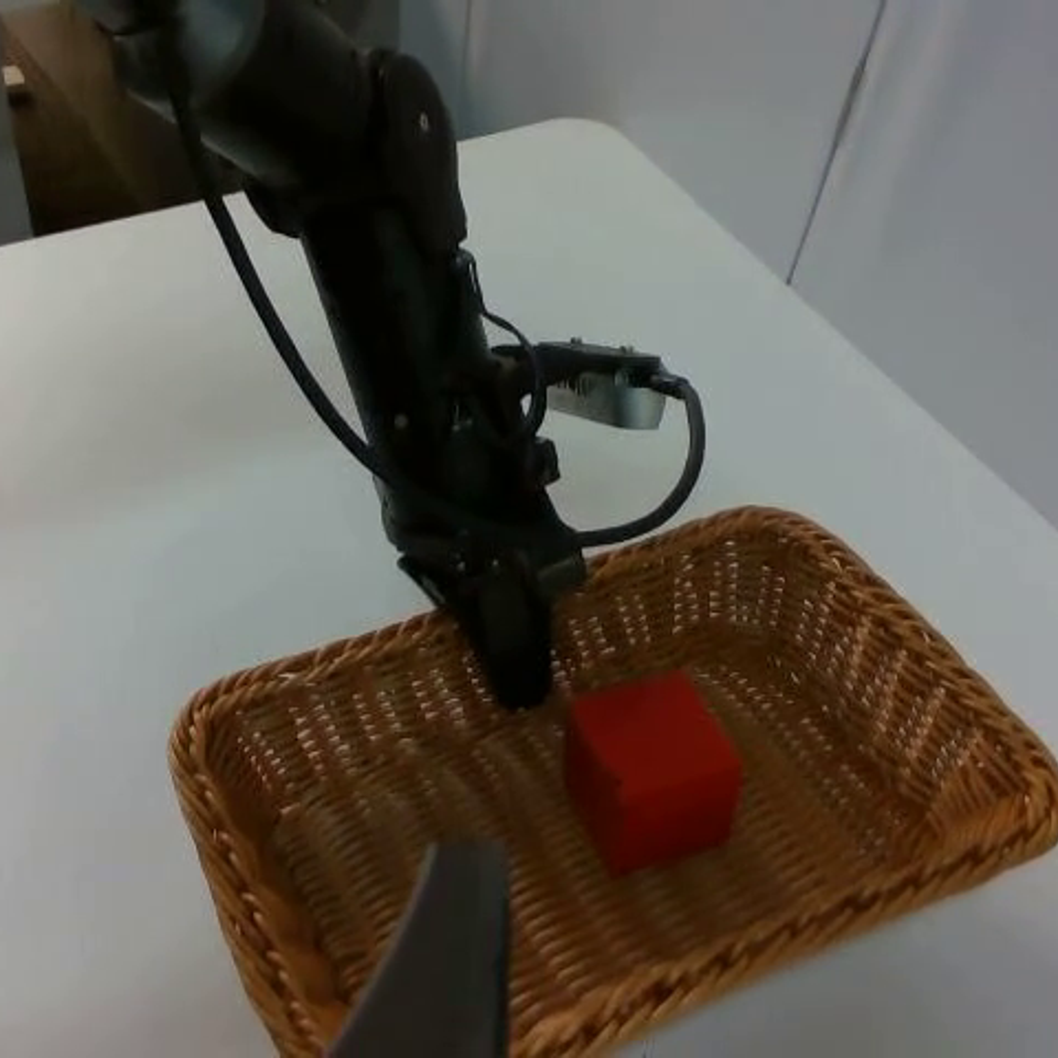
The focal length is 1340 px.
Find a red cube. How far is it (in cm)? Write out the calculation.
Pixel: (651, 768)
Opposite edges: (630, 684), (678, 861)
Span in pixels = √((678 − 630)² + (861 − 684)²) = 183 px
Real span ≈ 7.2 cm
Depth = focal length × real span / span in pixels = 1340 × 7.2 / 183 = 52.7 cm
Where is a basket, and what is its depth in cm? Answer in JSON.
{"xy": [569, 935], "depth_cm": 51.3}
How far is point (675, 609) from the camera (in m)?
0.587
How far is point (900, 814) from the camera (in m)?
0.555
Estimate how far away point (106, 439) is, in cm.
68.3
